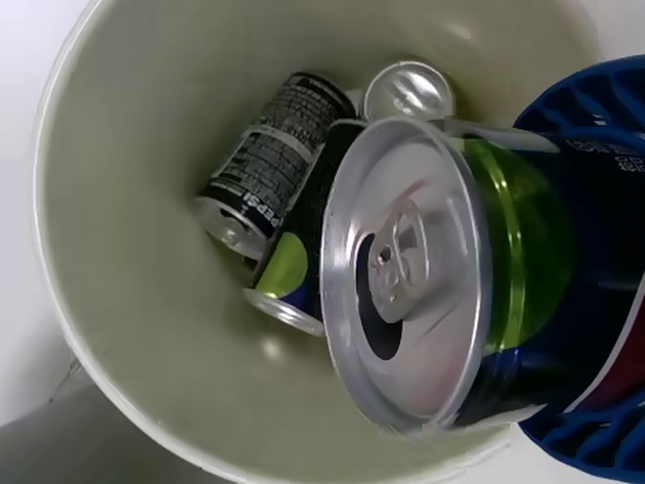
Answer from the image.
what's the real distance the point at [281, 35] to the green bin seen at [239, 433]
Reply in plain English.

Roughly 19.5 cm in a straight line.

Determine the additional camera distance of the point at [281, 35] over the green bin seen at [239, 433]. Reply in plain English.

The gap is 6.3 cm.

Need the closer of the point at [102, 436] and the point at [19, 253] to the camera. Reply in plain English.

The point at [102, 436] is nearer.

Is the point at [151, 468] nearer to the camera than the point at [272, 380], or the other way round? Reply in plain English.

It's the point at [272, 380].

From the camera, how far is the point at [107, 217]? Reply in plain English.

Its depth is about 23.6 cm.

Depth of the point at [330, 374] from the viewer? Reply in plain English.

It's about 28.4 cm away.

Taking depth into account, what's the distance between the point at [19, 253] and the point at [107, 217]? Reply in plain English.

roughly 26.0 cm

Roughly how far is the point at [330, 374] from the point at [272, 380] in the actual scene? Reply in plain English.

About 3.3 cm.

